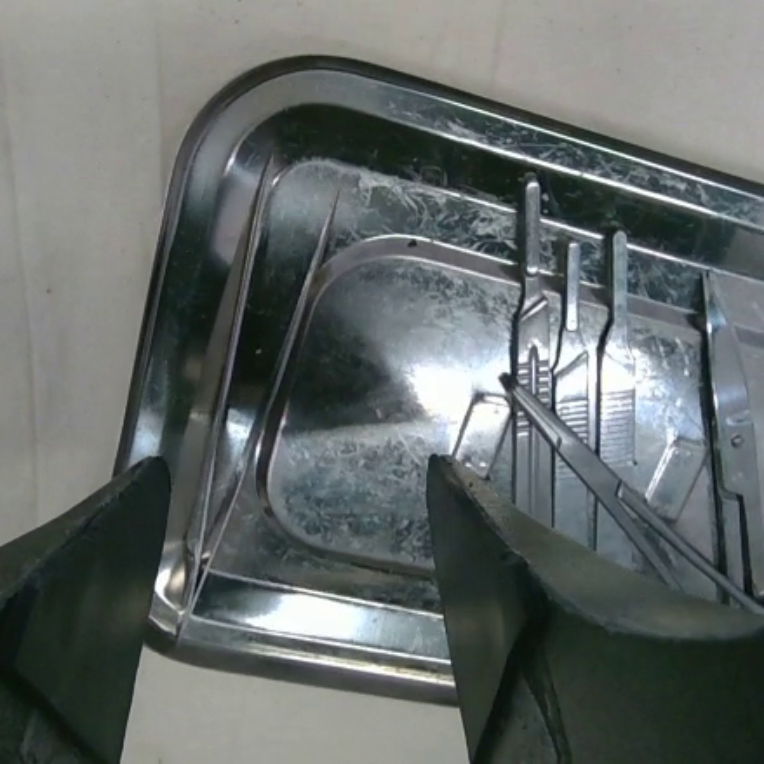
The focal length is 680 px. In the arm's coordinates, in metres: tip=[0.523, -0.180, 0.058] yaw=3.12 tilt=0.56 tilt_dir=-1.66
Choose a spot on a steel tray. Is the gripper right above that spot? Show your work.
Steel tray: at (303, 376)
Where the gripper would land: (298, 413)
Offset right in the picture ≈ 0.002 m
Offset up in the picture ≈ 0.010 m
Picture right, in the arm's axes = (cos(yaw), sin(yaw)) = (cos(3.12), sin(3.12)) = (-1.000, 0.022)
Picture up, in the arm's axes = (-sin(yaw), cos(yaw)) = (-0.022, -1.000)
Move = offset right · picture right + offset up · picture up = 0.002 · (-1.000, 0.022) + 0.010 · (-0.022, -1.000) = (-0.002, -0.010) m
Goal = tip + move = (0.523, -0.180) + (-0.002, -0.010) = (0.521, -0.190) m
Length of the move = √((-0.002)² + (-0.010)²) = 0.010 m
Lined up (within 0.02 m)? 0.010 < 0.02, so yes
